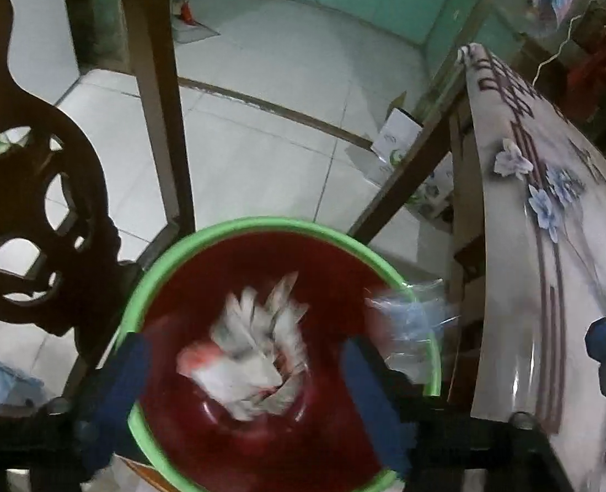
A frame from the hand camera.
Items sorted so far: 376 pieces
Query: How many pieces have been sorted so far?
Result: So far, 376 pieces have been sorted.
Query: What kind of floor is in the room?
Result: Pale tiled floor
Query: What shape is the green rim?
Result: Round
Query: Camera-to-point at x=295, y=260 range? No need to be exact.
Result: 0.31 m
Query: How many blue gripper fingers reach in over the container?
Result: Two
